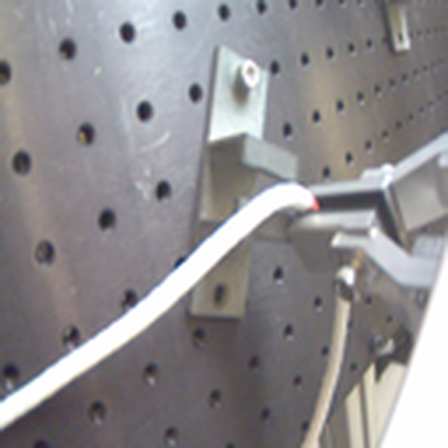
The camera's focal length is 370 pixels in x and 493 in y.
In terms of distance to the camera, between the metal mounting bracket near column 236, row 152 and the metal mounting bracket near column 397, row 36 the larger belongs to the metal mounting bracket near column 397, row 36.
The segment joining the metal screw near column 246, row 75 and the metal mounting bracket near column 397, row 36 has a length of 0.164 metres.
